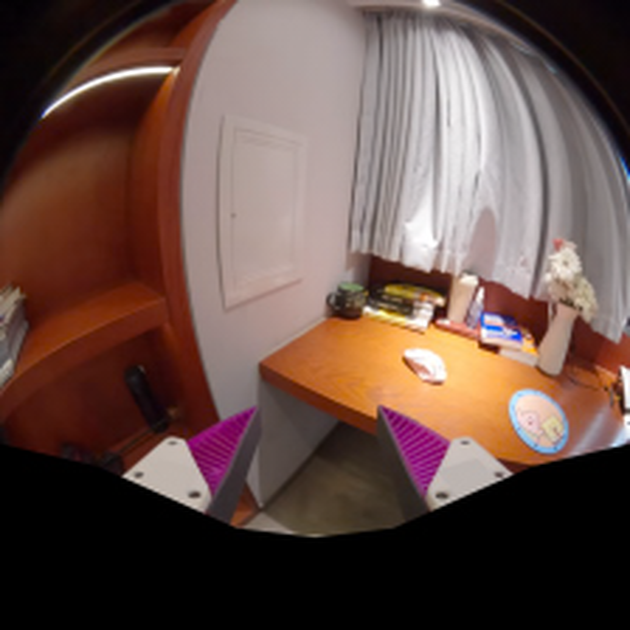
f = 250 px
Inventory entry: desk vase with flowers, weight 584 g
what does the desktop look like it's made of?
It looks like wood, or a wood-grain finish.
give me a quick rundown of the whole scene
A two-jaw gripper with purple ridged pads faces a brown desk in the corner of a room. Books, a vase of flowers, a small white item and a round blue-edged mat sit on the desk, with grey curtains behind it. Wooden shelving with a light strip is on the left.
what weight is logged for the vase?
The vase with flowers is logged at 584 g.
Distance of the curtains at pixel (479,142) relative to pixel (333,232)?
~55.5 cm
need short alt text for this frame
Gripper facing a wooden corner desk
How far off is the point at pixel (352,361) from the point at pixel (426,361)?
~17.1 cm
